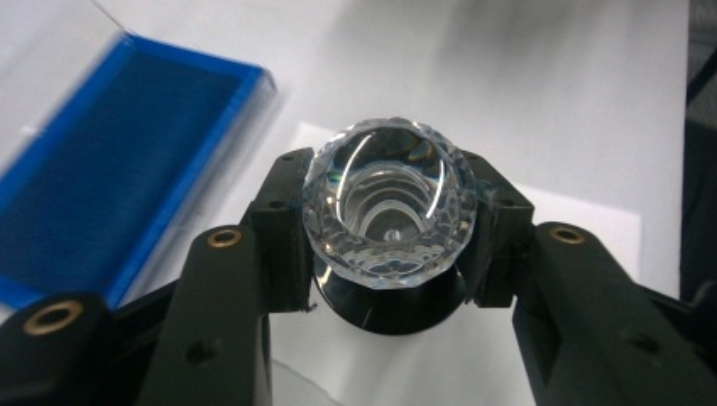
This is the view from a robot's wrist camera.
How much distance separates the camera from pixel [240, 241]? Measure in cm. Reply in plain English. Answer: Pixel [240, 241] sits 7.2 centimeters from the camera.
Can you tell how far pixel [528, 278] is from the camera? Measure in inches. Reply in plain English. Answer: In camera coordinates, pixel [528, 278] has a depth of 2.6 inches.
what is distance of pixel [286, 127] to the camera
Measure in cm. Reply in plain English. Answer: The distance from the camera to pixel [286, 127] is 17.7 centimeters.
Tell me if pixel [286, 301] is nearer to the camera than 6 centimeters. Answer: no
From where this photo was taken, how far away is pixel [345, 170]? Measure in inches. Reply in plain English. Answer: Measured from the camera, pixel [345, 170] is 3.1 inches away.
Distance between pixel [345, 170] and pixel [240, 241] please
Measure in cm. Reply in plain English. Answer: A straight line from pixel [345, 170] to pixel [240, 241] would be 2.6 centimeters long.
